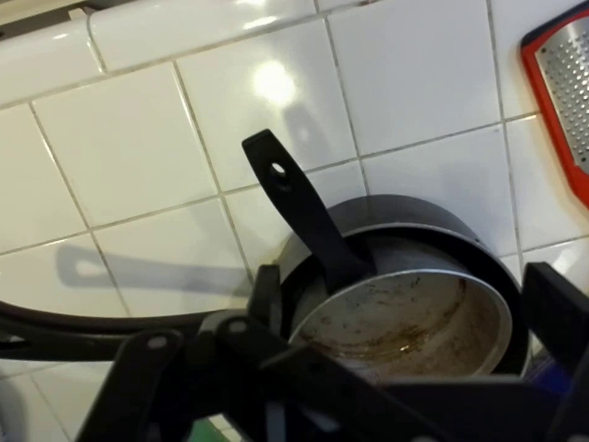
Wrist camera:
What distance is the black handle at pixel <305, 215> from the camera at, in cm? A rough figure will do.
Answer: Approx. 24 centimetres.
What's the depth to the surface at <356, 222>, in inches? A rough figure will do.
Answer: Approx. 12 inches.
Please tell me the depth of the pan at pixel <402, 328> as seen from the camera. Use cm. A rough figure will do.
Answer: Approx. 38 centimetres.
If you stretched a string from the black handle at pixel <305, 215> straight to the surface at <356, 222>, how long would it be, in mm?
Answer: Approx. 69 millimetres.
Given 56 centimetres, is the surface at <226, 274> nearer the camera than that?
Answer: Yep.
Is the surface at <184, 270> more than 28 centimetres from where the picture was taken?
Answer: Yep.
